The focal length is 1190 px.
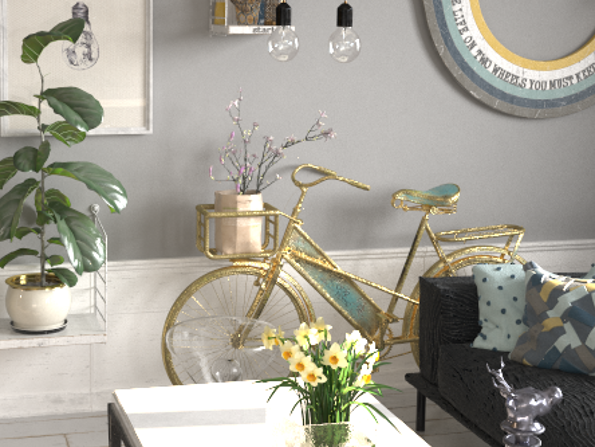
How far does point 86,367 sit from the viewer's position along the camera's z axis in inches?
183

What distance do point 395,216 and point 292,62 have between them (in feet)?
2.58

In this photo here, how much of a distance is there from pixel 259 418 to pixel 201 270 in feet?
5.24

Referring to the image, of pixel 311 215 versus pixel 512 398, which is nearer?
pixel 512 398

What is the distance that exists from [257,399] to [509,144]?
215 centimetres

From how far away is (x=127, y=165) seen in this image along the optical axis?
4553 mm

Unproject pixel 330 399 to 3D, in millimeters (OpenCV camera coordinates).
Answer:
(72, 393, 2707)

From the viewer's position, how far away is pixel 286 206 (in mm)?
4788

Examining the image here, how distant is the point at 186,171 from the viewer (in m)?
4.63

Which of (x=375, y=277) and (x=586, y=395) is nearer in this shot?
(x=586, y=395)

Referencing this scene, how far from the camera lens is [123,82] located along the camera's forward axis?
176 inches

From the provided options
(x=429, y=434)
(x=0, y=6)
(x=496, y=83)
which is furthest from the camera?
(x=496, y=83)

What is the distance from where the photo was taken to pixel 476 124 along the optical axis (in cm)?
498

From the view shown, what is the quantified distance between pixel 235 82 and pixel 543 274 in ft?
4.56

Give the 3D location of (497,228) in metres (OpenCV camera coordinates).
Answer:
(0.82, 0.02, 4.95)

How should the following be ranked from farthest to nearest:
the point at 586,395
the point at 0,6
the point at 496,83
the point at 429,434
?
the point at 496,83 > the point at 429,434 > the point at 0,6 > the point at 586,395

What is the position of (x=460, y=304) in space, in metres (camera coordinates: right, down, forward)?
(0.59, 0.29, 4.37)

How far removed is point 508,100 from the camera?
497 cm

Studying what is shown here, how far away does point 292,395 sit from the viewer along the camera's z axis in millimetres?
2848

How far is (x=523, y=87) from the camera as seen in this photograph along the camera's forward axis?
4980 mm

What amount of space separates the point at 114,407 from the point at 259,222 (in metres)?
1.34

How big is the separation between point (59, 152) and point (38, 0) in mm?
578
